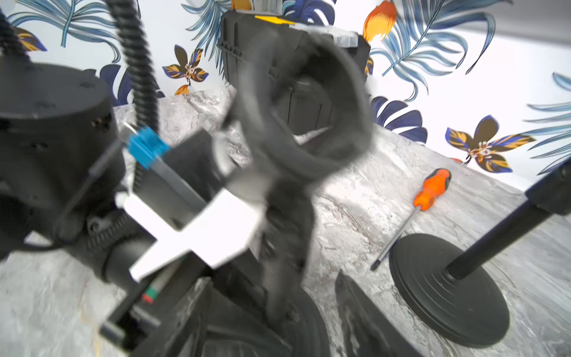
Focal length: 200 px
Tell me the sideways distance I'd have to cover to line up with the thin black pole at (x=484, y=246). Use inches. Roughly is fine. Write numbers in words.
Right: eight inches

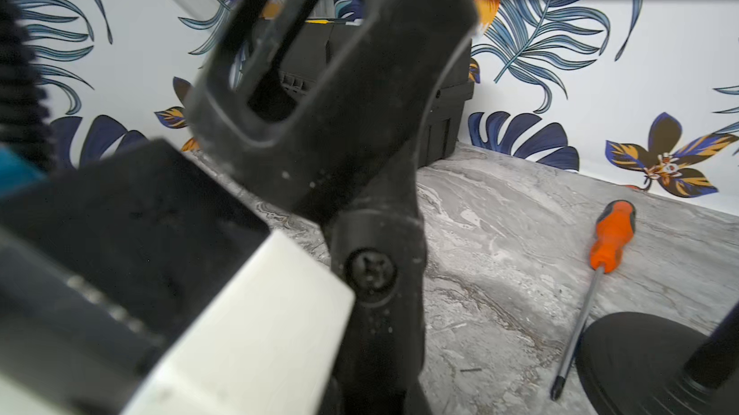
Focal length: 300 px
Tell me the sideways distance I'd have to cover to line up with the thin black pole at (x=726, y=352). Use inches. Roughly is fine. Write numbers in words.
Right: eight inches

